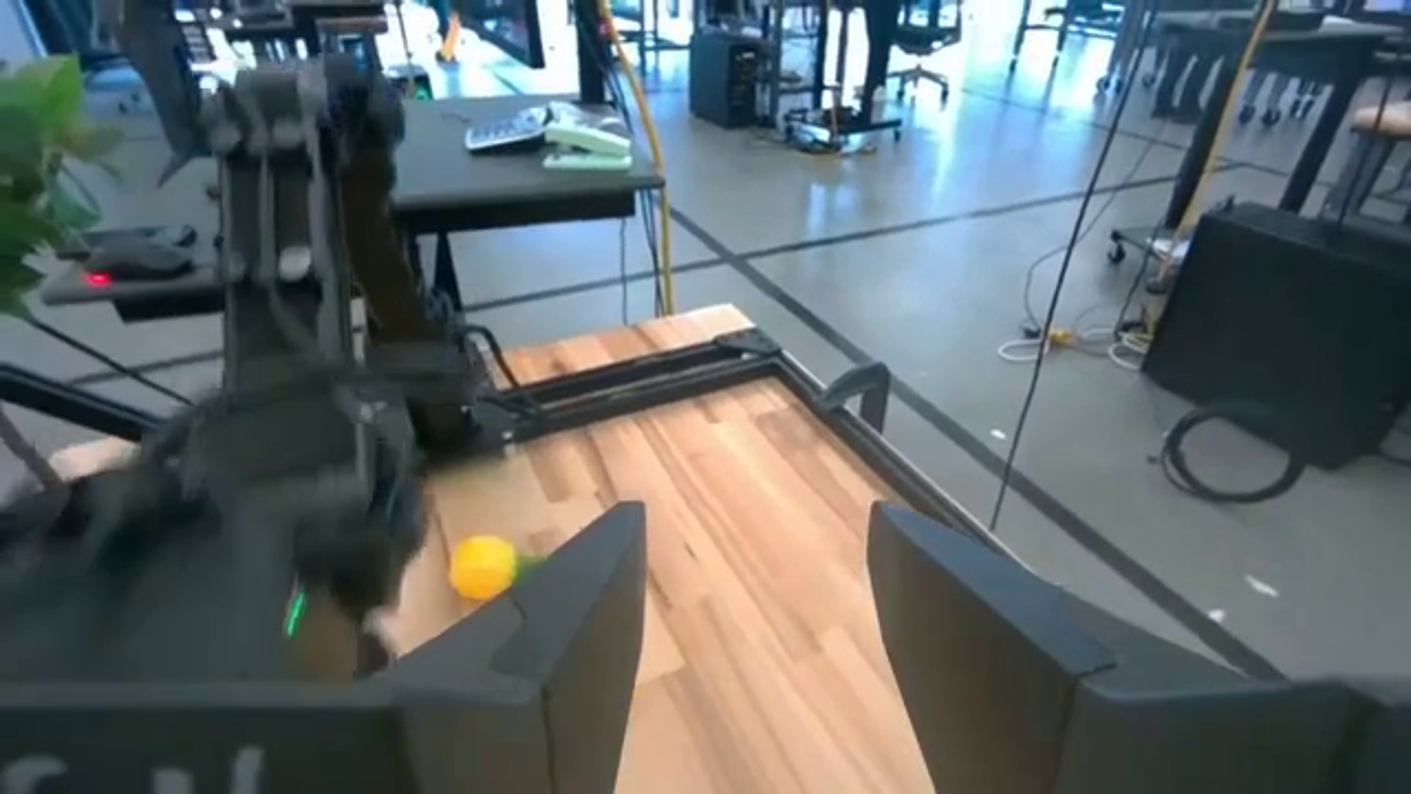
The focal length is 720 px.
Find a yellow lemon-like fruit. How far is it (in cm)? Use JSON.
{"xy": [481, 559], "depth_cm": 53.7}
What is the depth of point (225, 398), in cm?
25.7
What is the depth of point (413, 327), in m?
0.579
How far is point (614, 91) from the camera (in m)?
1.167
